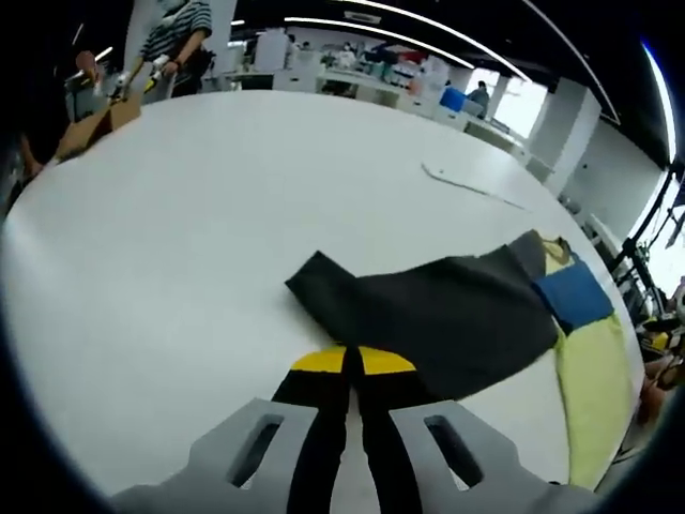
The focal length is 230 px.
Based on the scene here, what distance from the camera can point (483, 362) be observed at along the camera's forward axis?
0.143 m

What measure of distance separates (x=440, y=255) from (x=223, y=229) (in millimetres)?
209

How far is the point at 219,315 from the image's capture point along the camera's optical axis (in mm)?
142

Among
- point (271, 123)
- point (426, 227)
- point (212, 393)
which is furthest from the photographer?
point (271, 123)

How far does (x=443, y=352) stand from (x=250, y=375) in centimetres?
13.4

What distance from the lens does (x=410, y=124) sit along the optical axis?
586 mm

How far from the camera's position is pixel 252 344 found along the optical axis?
13.7cm

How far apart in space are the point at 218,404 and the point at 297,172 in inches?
9.93

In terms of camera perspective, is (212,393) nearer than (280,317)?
Yes

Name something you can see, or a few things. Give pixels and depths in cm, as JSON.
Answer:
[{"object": "dark grey sleeve", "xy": [325, 293], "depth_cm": 15.5}]

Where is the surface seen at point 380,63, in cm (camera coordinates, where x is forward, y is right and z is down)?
(402.7, 67.9, -454.8)

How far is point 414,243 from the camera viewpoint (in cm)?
21.6

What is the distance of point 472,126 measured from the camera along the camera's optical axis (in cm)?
259.6

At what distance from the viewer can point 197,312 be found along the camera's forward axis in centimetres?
13.8

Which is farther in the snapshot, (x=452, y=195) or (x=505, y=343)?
(x=452, y=195)

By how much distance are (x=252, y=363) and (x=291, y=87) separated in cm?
221.7

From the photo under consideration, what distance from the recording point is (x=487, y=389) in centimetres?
13.1

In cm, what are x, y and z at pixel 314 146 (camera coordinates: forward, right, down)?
(32.8, -6.0, -16.9)
